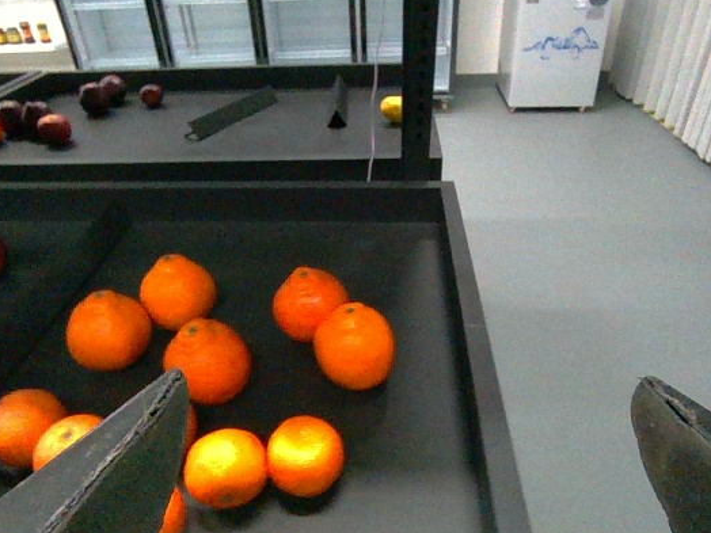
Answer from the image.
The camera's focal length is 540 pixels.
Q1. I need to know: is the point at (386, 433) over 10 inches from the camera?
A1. Yes.

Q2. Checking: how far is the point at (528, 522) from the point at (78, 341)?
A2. Close to 20.6 inches.

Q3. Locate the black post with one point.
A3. (419, 61)

